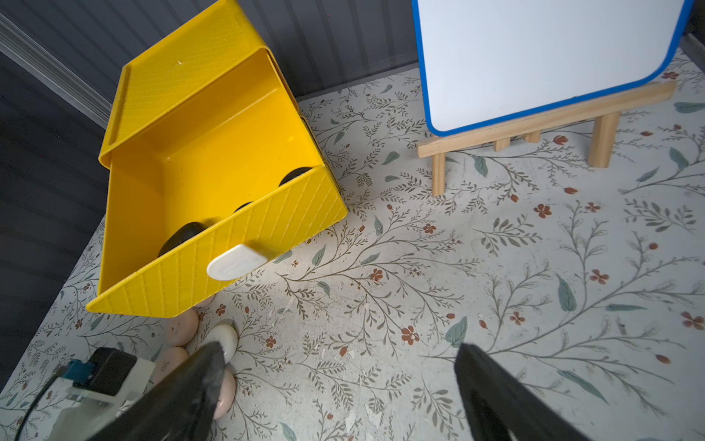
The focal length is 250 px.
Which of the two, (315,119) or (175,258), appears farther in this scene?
(315,119)

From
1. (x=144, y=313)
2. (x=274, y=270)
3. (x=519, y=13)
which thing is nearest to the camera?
(x=144, y=313)

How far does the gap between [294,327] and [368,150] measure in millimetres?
290

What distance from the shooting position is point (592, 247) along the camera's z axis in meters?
0.267

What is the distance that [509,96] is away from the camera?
25.4cm

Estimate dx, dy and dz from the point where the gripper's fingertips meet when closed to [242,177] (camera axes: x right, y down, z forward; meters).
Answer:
(-0.107, -0.089, 0.171)

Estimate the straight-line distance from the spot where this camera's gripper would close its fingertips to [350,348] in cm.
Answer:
22.5

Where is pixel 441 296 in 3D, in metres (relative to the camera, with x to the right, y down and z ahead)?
(0.118, 0.089, 0.292)

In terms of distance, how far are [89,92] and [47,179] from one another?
229 millimetres

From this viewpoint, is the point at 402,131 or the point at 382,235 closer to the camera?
the point at 382,235

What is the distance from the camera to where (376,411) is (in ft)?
0.856

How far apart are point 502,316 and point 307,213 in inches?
9.28

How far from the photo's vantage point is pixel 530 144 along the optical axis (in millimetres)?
343

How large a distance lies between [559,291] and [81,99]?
103.5cm

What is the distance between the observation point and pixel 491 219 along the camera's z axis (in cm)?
31.4

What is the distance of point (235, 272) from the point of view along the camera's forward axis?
19.2cm

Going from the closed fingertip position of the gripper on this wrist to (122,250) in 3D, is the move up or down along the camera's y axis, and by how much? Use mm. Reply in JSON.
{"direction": "up", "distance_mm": 23}

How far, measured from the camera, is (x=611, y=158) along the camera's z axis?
0.990 feet

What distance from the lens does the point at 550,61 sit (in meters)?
0.233

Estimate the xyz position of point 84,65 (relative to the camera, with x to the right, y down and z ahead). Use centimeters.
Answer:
(-60.4, -32.9, 58.0)

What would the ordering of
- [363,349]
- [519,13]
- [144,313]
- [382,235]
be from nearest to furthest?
[144,313] < [519,13] < [363,349] < [382,235]

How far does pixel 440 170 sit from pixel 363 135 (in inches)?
7.17

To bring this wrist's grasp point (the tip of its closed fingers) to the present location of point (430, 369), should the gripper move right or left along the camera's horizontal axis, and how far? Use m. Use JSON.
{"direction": "right", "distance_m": 0.094}

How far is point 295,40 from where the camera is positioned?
0.501 meters

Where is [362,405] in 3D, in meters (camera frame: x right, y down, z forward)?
(0.023, 0.191, 0.267)

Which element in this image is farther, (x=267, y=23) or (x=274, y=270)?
(x=267, y=23)

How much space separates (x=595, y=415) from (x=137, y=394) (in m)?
0.410
